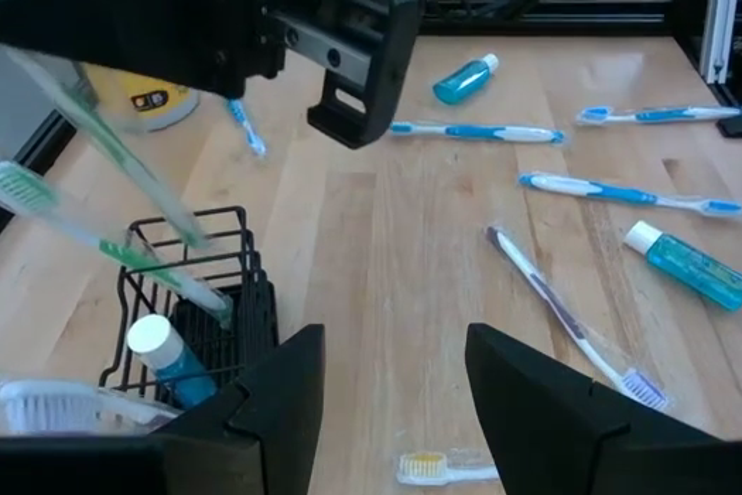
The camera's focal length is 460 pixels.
Lining my fingers up with the caddy at 199,303 takes a sideways move of 11.6 cm left.
The along-axis distance from the fingertips to the caddy at 199,303 works out to 19.2 cm.
